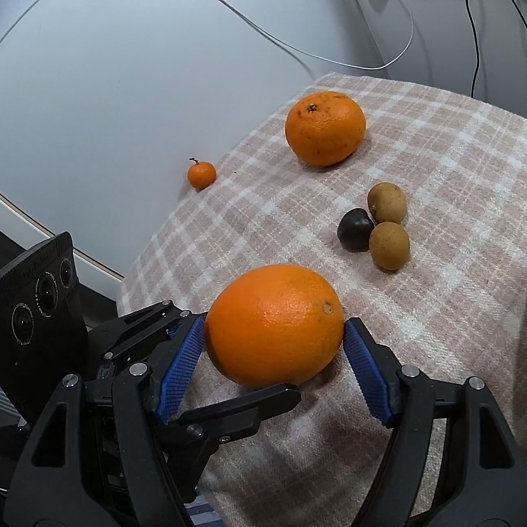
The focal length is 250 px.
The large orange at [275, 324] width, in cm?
6.2 cm
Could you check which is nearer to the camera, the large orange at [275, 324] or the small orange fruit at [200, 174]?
the large orange
